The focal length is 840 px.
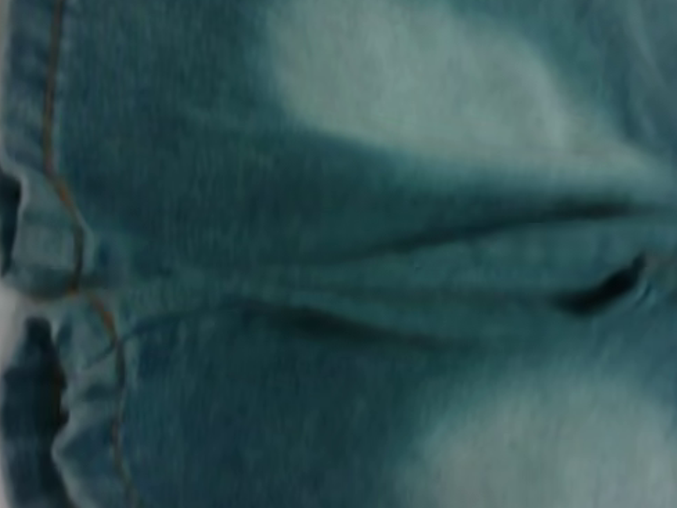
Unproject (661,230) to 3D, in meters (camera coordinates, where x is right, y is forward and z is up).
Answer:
(0.121, 0.322, 0.009)

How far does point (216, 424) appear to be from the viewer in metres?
0.222

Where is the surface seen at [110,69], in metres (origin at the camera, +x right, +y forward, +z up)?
(-0.064, 0.236, 0.052)

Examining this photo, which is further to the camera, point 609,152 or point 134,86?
point 609,152

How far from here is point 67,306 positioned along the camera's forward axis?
19.1 cm

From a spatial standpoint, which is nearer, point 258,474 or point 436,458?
point 258,474

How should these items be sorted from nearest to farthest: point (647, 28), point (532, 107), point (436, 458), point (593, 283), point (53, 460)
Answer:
point (53, 460) → point (436, 458) → point (593, 283) → point (532, 107) → point (647, 28)

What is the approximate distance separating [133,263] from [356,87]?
4.45 inches

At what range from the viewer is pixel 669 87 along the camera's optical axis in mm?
420

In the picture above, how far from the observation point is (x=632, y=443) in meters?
0.317

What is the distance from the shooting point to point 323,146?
0.262m

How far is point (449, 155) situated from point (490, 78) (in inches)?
2.66

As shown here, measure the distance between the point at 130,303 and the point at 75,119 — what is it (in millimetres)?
57

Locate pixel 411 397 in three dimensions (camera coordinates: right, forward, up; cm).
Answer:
(2.3, 26.3, -4.5)

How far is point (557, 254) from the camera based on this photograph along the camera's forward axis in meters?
0.287

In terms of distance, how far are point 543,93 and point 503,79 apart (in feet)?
0.076

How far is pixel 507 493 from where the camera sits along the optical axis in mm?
273

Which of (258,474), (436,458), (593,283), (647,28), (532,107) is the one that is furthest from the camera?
(647,28)

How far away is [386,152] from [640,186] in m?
0.119

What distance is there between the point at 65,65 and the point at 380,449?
14.0 centimetres

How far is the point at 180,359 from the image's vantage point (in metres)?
0.217

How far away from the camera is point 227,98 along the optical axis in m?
0.258

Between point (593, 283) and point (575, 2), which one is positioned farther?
point (575, 2)
